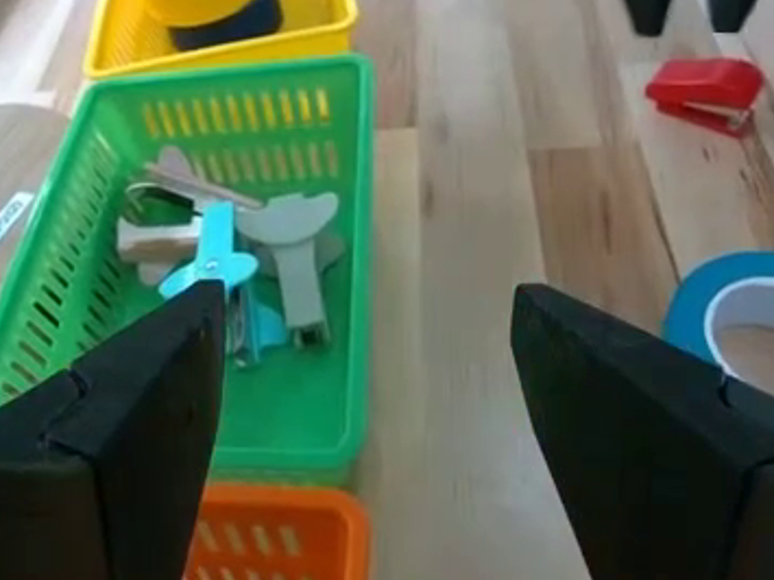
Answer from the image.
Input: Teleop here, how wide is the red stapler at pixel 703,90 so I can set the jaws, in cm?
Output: I'd say 2.5 centimeters.
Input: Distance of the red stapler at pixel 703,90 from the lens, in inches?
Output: Roughly 10.8 inches.
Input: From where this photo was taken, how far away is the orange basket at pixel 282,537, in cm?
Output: The depth is 16.9 centimeters.
